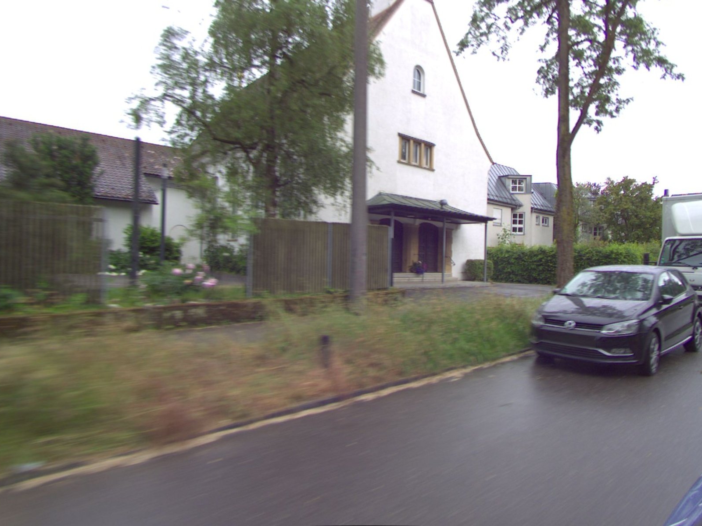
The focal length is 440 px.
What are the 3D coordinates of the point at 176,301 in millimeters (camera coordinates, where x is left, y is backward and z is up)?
(3254, -8262, -687)

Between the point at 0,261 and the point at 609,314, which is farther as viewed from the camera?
the point at 0,261

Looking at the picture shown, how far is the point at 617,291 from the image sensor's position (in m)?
7.64

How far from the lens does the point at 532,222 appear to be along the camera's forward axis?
36.0 metres

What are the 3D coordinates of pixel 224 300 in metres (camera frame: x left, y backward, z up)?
(2.42, -8.44, -0.70)

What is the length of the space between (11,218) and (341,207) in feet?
23.6

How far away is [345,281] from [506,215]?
26.2 metres

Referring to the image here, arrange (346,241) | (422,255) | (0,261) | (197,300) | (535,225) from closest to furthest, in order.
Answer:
1. (0,261)
2. (197,300)
3. (346,241)
4. (422,255)
5. (535,225)

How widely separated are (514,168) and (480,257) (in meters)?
19.5

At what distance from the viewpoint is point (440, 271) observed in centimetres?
2170

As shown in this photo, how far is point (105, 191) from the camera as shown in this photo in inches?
751

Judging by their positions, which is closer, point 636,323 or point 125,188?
point 636,323

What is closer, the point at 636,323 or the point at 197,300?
the point at 636,323

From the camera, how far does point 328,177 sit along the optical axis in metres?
11.6

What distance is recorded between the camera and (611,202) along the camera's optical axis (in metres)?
41.5

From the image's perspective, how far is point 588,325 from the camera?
229 inches

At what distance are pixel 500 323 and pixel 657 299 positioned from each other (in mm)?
2328

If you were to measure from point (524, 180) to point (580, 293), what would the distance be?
32.0 metres

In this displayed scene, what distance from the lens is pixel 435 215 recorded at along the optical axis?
1927 centimetres

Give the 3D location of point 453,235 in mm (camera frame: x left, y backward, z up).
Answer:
(-5225, -21929, 1338)

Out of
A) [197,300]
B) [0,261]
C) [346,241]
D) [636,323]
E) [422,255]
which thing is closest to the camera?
[636,323]

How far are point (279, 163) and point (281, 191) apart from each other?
97cm

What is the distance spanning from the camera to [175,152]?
34.9 feet
